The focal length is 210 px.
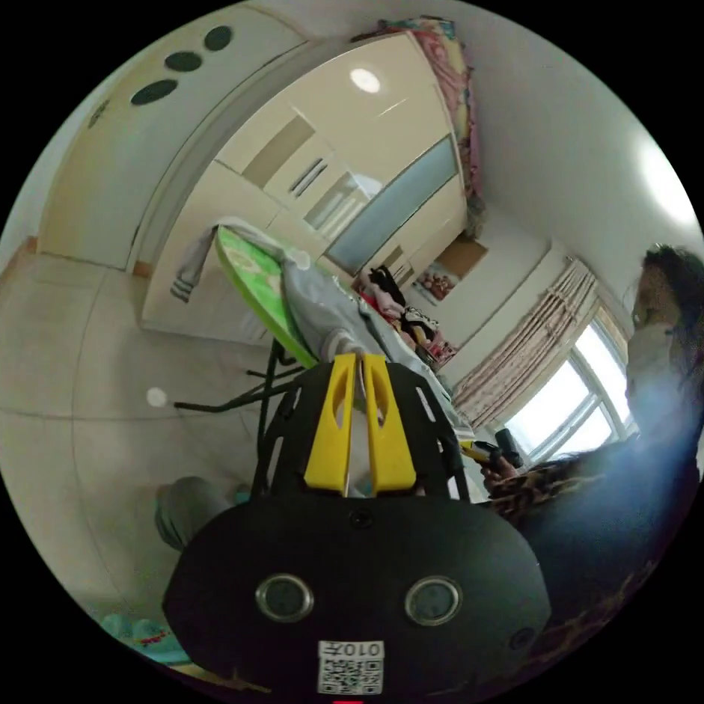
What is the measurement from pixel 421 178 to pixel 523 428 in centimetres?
329.3

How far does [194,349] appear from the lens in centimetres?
129.9

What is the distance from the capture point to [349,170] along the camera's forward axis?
1.061m

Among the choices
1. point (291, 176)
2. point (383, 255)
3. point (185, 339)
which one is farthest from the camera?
point (383, 255)

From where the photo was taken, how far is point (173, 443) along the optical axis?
794mm

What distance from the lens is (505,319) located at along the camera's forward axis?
222.4 cm

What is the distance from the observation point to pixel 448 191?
1648mm

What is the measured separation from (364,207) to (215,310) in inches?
53.02

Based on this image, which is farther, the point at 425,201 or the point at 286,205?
the point at 425,201

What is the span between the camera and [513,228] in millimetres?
2204

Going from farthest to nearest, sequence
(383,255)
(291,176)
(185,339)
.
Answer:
(383,255) > (185,339) > (291,176)

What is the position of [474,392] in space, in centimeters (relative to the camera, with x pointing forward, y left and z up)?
(216.5, -142.3, -46.0)

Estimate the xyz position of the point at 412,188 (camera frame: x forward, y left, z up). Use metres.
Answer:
(1.443, -0.517, 1.399)

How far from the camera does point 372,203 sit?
4.569ft

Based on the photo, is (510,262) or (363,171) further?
(510,262)

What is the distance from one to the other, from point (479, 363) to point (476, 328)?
47.1 centimetres

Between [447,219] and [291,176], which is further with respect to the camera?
[447,219]

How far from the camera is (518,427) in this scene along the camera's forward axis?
2314 millimetres

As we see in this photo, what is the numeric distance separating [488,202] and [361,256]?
2.580 meters

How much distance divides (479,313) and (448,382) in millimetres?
1018

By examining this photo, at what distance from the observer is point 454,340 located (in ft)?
8.646

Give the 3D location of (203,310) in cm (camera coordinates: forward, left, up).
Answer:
(124.8, 104.8, 29.6)

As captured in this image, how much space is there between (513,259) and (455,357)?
1655mm
